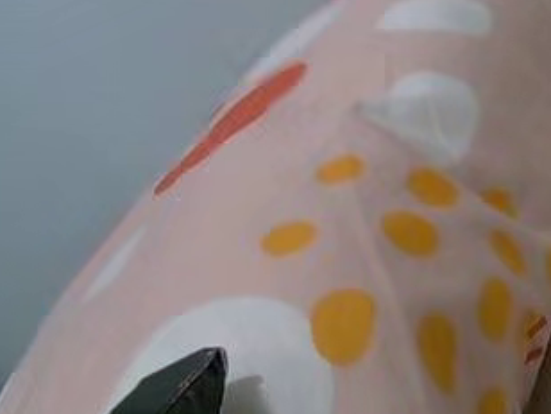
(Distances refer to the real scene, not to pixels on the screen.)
Q: Please estimate how far the point at [455, 176] lies from the point at [242, 135].
A: 0.062 meters
Q: is the camera less than 0.1 meters away from the point at [242, 135]
Answer yes or no.
A: No
Q: How far back from the lens is the point at [455, 176]?
A: 0.190 meters
Q: depth from camera for the point at [272, 241]
A: 0.149 meters
Q: What's the depth to the point at [210, 303]?
A: 0.141 meters
Q: Give me the range from the camera to the point at [299, 86].
A: 0.233 meters
Q: Depth estimate for the point at [503, 296], please.
A: 0.162 meters
Q: I'd like the distance from the camera to the point at [179, 373].
A: 0.102 meters
